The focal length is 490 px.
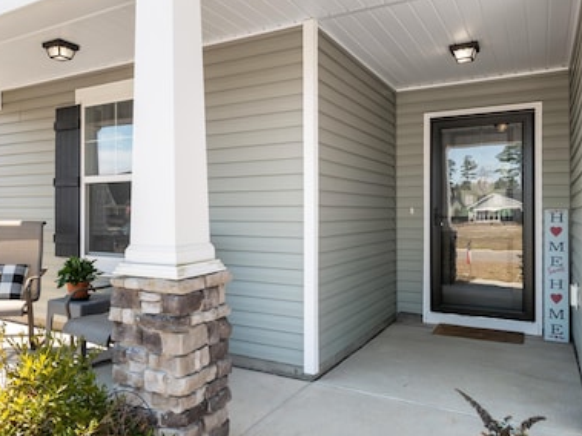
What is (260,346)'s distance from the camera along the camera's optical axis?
3857mm

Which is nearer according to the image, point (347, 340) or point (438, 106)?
point (347, 340)

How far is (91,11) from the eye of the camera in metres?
2.82

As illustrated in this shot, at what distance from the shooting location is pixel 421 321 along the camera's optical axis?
5525 mm

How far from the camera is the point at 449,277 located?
18.1 feet

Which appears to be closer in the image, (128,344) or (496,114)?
(128,344)

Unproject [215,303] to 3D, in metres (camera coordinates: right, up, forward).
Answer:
(-0.38, -0.42, 2.43)

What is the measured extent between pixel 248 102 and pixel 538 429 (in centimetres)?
288

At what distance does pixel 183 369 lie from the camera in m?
2.17

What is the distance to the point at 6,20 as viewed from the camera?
114 inches

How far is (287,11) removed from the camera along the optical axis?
136 inches

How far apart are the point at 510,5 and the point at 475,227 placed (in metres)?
2.50

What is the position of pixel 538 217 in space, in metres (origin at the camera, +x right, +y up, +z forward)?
(2.34, 0.01, 5.11)

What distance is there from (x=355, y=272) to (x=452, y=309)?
5.21ft

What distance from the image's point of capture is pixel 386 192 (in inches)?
209

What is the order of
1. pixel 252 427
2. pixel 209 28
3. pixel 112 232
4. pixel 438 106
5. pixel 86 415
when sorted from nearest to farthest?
pixel 86 415, pixel 252 427, pixel 209 28, pixel 112 232, pixel 438 106

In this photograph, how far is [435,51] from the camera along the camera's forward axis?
4.38 metres

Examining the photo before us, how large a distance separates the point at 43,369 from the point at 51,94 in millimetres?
3775

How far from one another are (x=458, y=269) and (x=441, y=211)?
2.09ft

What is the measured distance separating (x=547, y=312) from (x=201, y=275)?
13.1 ft

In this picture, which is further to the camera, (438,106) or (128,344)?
(438,106)

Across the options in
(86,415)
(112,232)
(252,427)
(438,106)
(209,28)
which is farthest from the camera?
(438,106)

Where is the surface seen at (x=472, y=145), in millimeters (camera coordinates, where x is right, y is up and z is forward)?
(1857, 767, 5425)
